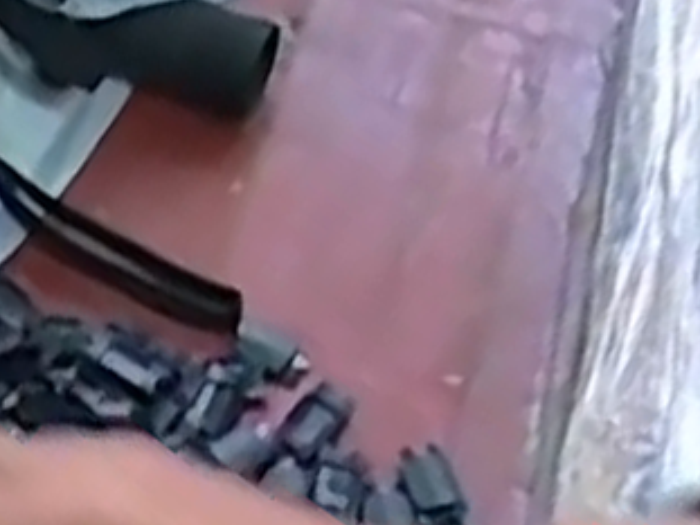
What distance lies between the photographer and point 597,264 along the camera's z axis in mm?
500

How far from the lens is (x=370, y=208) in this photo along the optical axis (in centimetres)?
52.0

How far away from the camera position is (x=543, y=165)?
54.0 cm

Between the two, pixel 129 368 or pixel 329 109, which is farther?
pixel 329 109

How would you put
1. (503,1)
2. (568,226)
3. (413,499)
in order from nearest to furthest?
1. (413,499)
2. (568,226)
3. (503,1)

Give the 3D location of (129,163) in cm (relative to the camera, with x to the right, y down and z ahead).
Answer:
(-6.9, -3.1, 52.0)

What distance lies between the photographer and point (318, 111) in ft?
1.795

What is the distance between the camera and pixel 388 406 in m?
0.478

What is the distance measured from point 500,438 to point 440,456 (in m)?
0.020

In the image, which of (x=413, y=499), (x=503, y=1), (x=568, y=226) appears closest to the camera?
(x=413, y=499)

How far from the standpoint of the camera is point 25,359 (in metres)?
0.462

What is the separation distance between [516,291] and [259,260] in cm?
7.6

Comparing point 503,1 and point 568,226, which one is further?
point 503,1

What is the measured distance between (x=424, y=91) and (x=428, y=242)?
64mm

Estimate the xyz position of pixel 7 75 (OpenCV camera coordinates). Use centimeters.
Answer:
(-11.1, -6.0, 53.2)

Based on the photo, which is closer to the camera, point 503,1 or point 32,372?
point 32,372

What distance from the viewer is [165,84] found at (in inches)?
21.17

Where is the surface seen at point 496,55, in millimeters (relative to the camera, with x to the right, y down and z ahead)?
(50, -71, 578)

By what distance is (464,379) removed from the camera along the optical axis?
48.8 cm

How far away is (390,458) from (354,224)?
0.081m

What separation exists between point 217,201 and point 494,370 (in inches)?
3.85

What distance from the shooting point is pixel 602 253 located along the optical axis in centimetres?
50.4

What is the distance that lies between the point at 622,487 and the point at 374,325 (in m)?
0.085
